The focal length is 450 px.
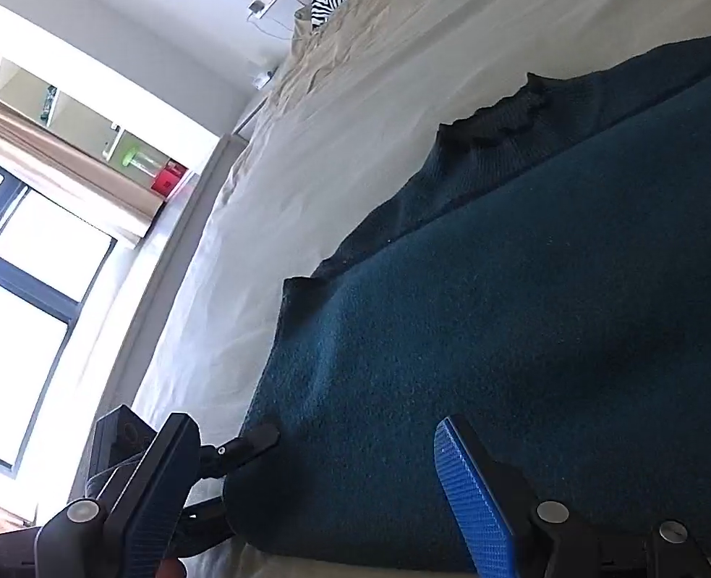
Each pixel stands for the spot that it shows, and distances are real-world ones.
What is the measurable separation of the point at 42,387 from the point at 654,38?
2.89 metres

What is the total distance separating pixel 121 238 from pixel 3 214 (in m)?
0.86

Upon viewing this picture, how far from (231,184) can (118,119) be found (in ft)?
5.35

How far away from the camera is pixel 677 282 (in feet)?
0.52

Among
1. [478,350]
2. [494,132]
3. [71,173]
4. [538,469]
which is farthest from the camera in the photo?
[71,173]

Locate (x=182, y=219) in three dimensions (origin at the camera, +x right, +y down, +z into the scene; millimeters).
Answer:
(-726, -301, 1798)

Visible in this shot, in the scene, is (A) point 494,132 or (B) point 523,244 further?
(A) point 494,132

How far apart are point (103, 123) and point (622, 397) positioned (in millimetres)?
2888

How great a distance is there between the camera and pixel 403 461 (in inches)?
9.05

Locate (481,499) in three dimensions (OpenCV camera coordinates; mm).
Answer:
(27, 43, 84)

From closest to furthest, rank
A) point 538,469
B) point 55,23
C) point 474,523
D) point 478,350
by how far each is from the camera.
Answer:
point 474,523
point 538,469
point 478,350
point 55,23

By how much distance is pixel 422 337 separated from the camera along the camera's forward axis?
0.27 meters

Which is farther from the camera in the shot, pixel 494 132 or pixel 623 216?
pixel 494 132

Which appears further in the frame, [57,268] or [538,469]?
[57,268]

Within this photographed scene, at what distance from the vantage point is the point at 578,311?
0.19m

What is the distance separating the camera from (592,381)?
17.2cm

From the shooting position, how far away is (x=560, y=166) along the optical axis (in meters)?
0.24

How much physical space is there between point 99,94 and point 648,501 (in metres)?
2.60

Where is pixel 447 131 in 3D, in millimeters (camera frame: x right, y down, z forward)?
(78, -132, 358)

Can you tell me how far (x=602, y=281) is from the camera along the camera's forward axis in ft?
0.62

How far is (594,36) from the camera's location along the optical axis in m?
0.30

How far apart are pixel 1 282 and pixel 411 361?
2879 mm

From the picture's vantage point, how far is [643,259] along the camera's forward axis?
17.5 cm
